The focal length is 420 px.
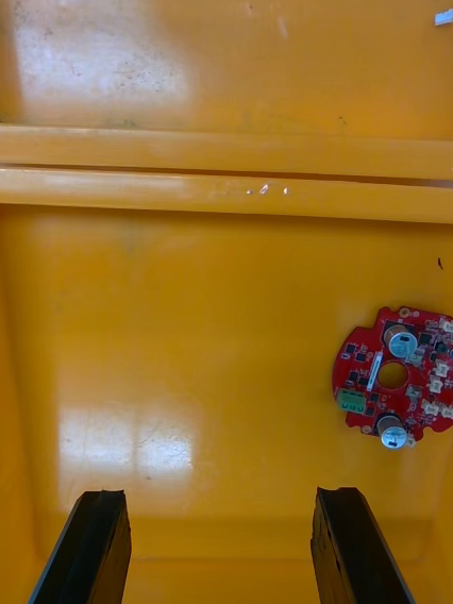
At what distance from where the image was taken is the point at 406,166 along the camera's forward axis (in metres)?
0.175

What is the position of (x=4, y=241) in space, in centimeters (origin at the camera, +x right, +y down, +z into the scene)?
(-13.0, -3.5, 24.4)

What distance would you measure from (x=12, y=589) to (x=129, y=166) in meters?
0.292

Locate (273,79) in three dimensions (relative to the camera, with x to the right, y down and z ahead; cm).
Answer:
(2.5, -11.8, 22.2)

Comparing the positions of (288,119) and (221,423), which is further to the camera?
(221,423)

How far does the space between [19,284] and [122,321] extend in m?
0.066

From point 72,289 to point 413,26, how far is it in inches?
9.32

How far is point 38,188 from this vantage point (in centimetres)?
17.5

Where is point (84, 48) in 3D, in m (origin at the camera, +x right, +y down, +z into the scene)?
(-0.074, -0.131, 0.215)

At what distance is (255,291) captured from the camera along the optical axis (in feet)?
0.844

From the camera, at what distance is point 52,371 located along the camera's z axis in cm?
27.1

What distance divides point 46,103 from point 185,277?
12.0 cm

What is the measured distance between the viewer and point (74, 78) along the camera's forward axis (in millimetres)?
219

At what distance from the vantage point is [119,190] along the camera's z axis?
17.6cm

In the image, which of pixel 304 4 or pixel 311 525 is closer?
pixel 304 4

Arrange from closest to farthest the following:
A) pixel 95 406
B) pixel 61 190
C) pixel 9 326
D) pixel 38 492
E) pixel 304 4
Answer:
1. pixel 61 190
2. pixel 304 4
3. pixel 9 326
4. pixel 95 406
5. pixel 38 492

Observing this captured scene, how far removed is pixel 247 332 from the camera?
266 mm

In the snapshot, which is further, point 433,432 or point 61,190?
point 433,432

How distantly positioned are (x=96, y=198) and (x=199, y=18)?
0.376 feet

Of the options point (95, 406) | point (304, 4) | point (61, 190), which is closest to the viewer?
point (61, 190)

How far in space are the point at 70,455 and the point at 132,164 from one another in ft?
0.710

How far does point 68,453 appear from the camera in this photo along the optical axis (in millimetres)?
291

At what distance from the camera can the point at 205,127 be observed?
0.228 metres
